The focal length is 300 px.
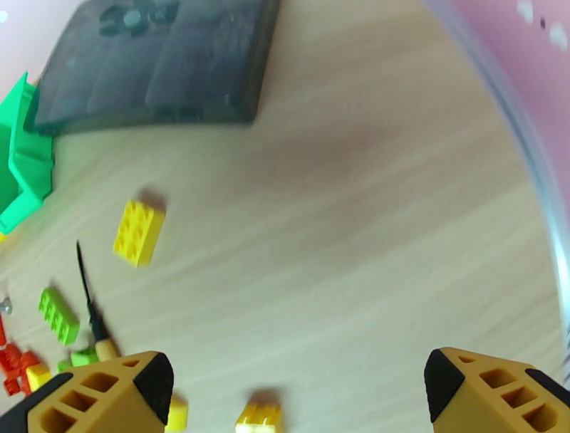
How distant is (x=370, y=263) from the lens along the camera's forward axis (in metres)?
0.21

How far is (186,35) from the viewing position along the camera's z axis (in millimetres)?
185

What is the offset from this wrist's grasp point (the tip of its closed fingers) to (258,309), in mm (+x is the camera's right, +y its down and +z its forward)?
(-30, 16, 131)

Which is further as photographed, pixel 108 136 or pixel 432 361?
pixel 108 136

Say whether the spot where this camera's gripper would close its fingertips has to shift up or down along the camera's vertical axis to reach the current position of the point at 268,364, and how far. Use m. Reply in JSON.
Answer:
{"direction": "down", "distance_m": 0.061}

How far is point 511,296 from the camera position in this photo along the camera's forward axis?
0.630ft

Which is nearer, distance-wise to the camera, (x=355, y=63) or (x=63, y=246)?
(x=355, y=63)

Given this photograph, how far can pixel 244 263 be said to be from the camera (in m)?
0.23

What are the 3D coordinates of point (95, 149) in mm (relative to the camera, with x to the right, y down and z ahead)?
(-214, -80, 259)

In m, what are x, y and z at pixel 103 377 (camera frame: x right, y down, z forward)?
(-0.059, 0.047, 0.068)

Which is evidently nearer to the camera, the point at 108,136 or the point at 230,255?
the point at 230,255

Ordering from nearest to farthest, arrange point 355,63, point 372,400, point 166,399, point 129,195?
point 166,399
point 372,400
point 355,63
point 129,195

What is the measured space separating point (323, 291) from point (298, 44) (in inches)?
8.39

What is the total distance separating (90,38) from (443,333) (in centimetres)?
44.0

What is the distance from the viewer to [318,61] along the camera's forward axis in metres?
0.23

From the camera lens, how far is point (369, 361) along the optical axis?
0.676 feet

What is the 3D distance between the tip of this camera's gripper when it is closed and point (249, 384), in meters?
0.16

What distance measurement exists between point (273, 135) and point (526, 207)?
8.87 inches

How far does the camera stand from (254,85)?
20.7cm

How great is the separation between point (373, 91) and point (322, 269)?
14.8 centimetres

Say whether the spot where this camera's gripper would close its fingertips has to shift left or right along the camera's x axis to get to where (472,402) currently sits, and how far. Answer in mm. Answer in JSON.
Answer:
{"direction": "right", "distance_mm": 46}

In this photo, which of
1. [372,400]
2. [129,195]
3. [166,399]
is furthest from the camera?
[129,195]

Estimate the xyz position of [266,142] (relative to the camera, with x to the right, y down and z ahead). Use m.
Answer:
(-0.022, -0.064, 0.231)

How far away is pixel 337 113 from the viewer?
22.5cm

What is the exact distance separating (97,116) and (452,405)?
0.29 m

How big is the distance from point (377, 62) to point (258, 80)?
0.10m

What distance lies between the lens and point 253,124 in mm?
234
